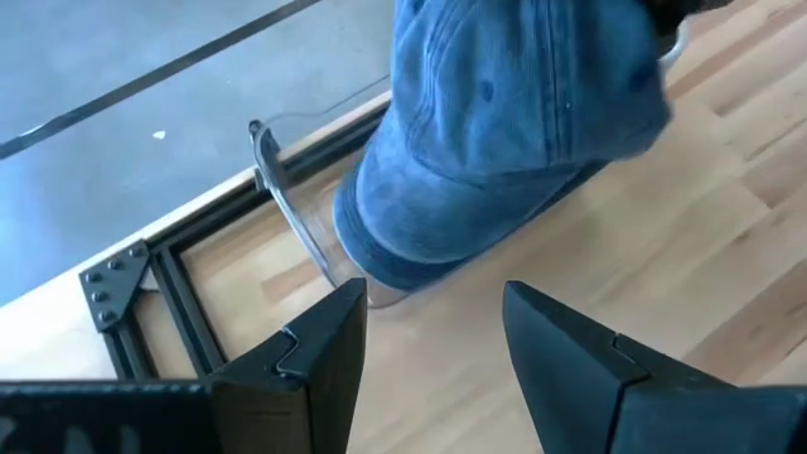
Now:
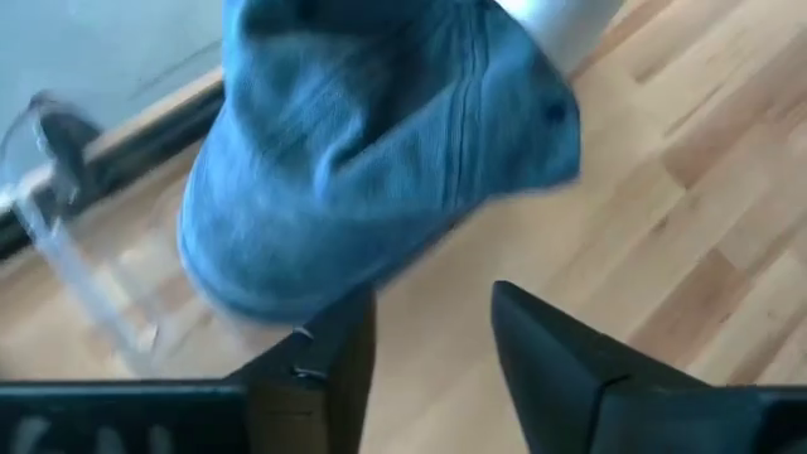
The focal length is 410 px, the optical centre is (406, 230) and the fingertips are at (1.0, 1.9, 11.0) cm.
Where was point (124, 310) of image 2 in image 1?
[303, 262]
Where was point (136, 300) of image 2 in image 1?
[314, 254]
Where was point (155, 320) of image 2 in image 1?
[325, 271]
